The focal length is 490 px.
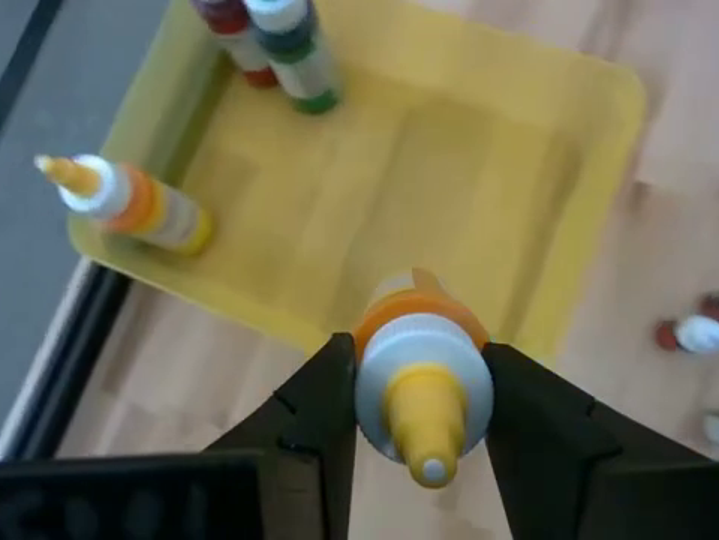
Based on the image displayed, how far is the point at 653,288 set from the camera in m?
0.273

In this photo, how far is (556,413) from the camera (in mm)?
70

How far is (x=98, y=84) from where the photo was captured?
4.472 feet

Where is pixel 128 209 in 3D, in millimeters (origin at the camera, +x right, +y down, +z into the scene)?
(-112, -29, 239)

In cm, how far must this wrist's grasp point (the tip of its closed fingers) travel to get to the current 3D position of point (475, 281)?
19.0

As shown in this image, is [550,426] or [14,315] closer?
[550,426]

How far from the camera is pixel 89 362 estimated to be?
0.314 m

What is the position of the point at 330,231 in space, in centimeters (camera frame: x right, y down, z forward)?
(-1.8, -2.4, 30.8)

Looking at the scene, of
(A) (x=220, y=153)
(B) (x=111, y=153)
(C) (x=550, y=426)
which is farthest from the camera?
(A) (x=220, y=153)

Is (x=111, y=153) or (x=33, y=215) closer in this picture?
(x=111, y=153)

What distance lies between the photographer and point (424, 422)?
0.076 meters

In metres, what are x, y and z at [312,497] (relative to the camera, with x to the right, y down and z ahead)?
(-0.006, 0.027, 0.058)

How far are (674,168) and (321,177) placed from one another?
0.216 m

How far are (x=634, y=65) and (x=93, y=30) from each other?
1.532 meters

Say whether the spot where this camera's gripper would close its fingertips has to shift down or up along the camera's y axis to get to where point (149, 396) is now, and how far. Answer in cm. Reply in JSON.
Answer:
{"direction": "down", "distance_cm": 6.0}

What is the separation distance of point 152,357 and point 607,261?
0.287 metres

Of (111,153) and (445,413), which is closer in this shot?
(445,413)

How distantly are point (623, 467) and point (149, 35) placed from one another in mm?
1583

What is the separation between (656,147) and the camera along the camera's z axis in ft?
0.936

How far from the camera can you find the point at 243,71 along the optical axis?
1.014 ft

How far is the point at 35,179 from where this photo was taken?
1.352 meters

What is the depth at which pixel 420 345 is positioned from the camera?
0.292ft

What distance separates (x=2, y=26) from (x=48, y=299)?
83.0 cm

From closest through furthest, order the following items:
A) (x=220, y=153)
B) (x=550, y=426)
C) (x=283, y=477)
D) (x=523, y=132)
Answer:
(x=283, y=477)
(x=550, y=426)
(x=523, y=132)
(x=220, y=153)

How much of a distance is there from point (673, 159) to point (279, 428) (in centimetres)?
30.8

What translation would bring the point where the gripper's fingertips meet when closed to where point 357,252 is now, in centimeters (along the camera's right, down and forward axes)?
(-1.6, -3.1, 19.5)

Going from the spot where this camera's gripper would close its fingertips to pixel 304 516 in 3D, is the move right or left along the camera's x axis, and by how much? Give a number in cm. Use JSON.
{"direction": "left", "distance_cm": 2.1}
